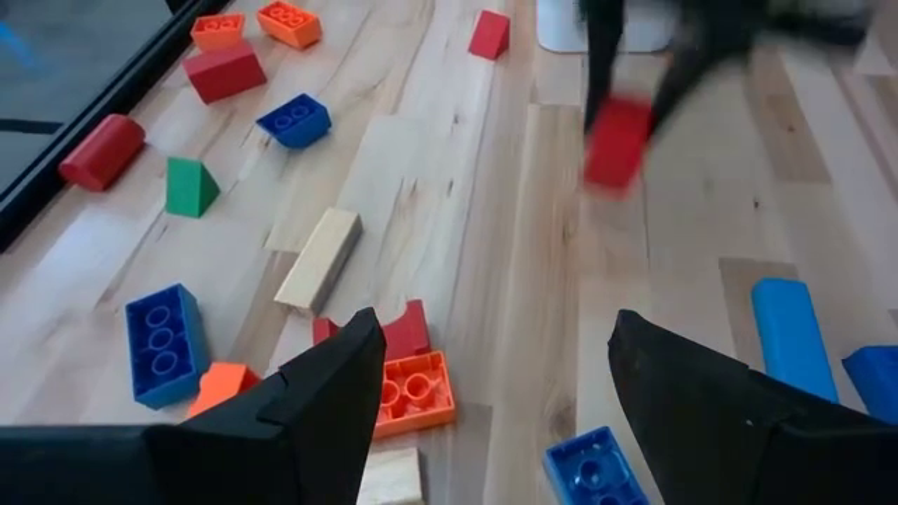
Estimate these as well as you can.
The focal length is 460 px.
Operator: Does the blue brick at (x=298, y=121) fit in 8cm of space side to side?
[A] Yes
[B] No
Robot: A
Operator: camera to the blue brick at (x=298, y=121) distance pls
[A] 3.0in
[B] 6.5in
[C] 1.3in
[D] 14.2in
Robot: D
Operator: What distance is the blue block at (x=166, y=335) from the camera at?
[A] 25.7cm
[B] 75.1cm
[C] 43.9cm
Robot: A
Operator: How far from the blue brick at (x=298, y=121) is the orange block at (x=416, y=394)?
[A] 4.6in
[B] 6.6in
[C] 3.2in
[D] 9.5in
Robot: D
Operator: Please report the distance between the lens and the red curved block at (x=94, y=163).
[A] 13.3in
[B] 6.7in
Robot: A
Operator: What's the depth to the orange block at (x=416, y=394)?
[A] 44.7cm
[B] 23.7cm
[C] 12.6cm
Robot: B
